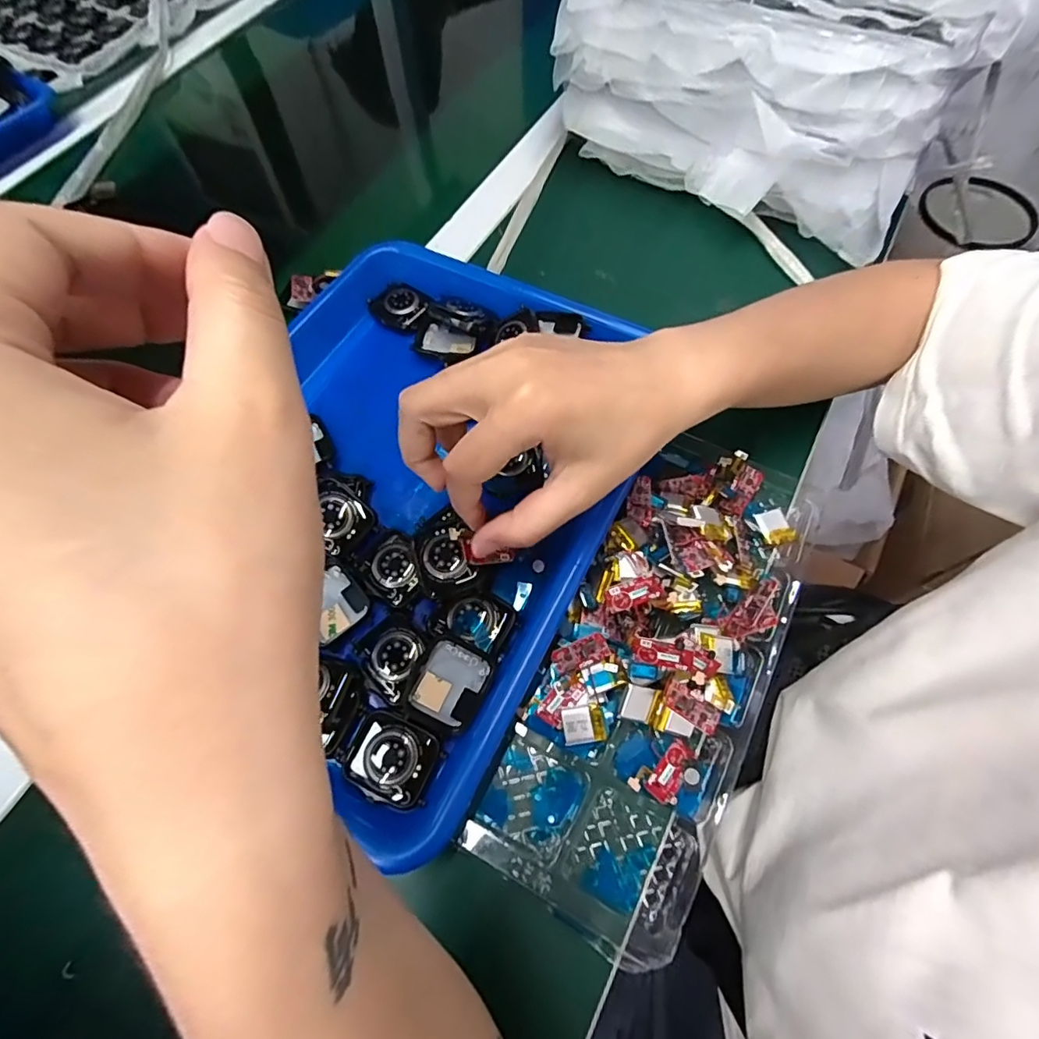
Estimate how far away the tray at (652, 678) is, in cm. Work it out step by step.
Edges: (762, 469), (553, 911)
True span: about 26.0 cm
Apparent span = sqrt((762 - 553)^2 + (911 - 469)^2) = 489 px
Focal length: about 530 px
Depth = focal length * true span / apparent span = 530 * 26.0 / 489 = 28.2 cm
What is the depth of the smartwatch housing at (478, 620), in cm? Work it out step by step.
Edges: (441, 608), (505, 638)
True span: about 3.7 cm
Apparent span = sqrt((505 - 441)^2 + (638 - 608)^2) = 71 px
Depth = focal length * true span / apparent span = 530 * 3.7 / 71 = 27.6 cm
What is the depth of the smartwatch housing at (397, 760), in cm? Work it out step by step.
Edges: (410, 723), (375, 802)
True span: about 4.1 cm
Apparent span = sqrt((410 - 375)^2 + (802 - 723)^2) = 86 px
Depth = focal length * true span / apparent span = 530 * 4.1 / 86 = 25.3 cm
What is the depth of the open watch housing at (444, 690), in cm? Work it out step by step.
Edges: (466, 648), (433, 719)
True span: about 3.9 cm
Apparent span = sqrt((466 - 433)^2 + (719 - 648)^2) = 78 px
Depth = focal length * true span / apparent span = 530 * 3.9 / 78 = 26.5 cm
